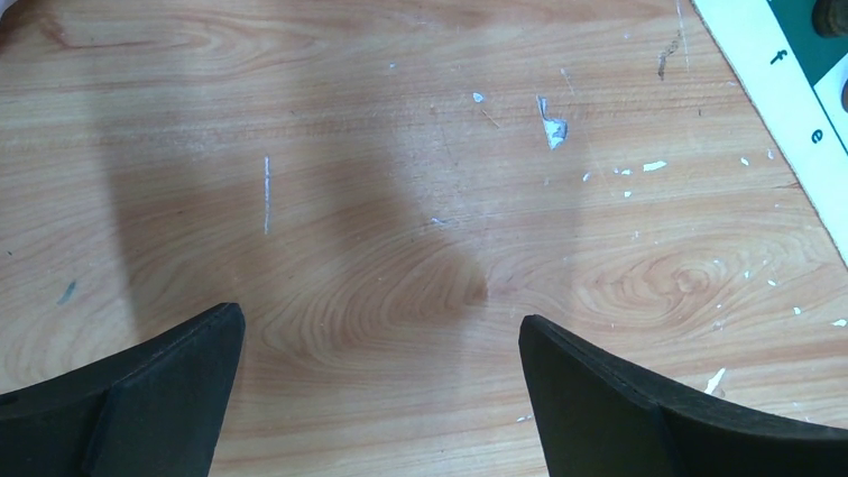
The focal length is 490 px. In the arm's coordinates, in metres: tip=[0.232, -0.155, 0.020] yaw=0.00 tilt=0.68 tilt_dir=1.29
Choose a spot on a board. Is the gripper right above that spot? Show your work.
Board: pixel (790, 64)
Going straight down, the gripper lands at: (370, 307)
Error right in the picture ≈ 0.148 m
Error up in the picture ≈ 0.082 m
Picture right, in the arm's axes = (cos(yaw), sin(yaw)) = (cos(0.00), sin(0.00)) = (1.000, 0.000)
Picture up, in the arm's axes = (-sin(yaw), cos(yaw)) = (0.000, 1.000)
Move = error right × picture right + error up × picture up = 0.148 × (1.000, 0.000) + 0.082 × (0.000, 1.000) = (0.148, 0.082) m
New position = tip + move = (0.232, -0.155) + (0.148, 0.082) = (0.380, -0.073) m
Length of the move = √(0.148² + 0.082²) = 0.169 m
Lined up (within 0.02 m)? 0.169 ≥ 0.02, so no
